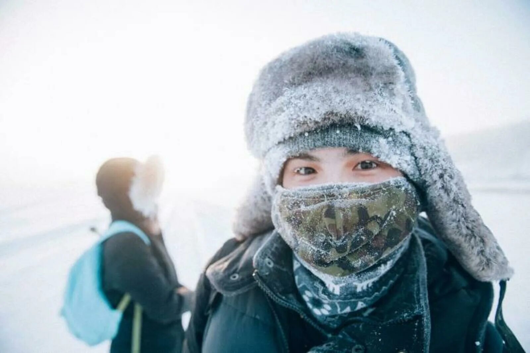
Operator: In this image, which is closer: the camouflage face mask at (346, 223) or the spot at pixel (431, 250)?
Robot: camouflage face mask at (346, 223)
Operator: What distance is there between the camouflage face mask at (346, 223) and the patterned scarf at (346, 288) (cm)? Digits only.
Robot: 7.2
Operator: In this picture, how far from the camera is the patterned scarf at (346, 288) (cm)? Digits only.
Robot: 31.3
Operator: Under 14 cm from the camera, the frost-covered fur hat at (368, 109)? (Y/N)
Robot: N
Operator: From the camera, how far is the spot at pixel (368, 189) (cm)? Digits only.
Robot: 31.2
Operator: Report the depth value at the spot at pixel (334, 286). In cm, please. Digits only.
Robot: 31.6
